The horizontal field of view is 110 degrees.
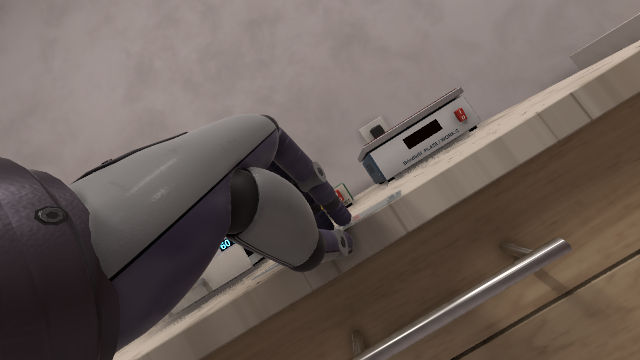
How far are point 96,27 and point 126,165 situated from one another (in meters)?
1.230

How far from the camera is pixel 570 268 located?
20.5 centimetres

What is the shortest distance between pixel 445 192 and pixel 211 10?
994 millimetres

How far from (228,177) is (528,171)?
26.5 cm

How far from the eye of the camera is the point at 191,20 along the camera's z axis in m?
0.809

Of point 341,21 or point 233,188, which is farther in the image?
point 341,21

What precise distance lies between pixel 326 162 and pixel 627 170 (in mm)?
587

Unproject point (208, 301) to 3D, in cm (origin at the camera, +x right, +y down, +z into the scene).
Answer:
(-14.5, 15.8, 29.6)

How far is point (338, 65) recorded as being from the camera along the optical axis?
75.1 cm

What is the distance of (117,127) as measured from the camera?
80.3 cm

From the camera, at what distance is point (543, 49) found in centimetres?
70.0

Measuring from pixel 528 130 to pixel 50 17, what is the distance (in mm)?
1479

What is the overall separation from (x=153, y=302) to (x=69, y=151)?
1150 millimetres

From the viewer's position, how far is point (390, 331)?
21.4 cm

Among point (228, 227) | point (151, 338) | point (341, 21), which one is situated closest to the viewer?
point (228, 227)

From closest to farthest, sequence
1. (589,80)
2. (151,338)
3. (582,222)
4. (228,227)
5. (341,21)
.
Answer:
(228,227) → (589,80) → (582,222) → (151,338) → (341,21)

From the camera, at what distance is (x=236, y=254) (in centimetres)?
32.2

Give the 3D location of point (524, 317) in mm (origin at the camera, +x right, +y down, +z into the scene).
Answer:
(187, 126, 209)

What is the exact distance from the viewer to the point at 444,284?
0.213m

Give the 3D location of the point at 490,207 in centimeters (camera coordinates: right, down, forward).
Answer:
(16.1, 2.6, 21.5)

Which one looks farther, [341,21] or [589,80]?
[341,21]

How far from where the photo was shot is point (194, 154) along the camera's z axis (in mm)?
71

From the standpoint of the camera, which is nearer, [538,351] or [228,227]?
[228,227]
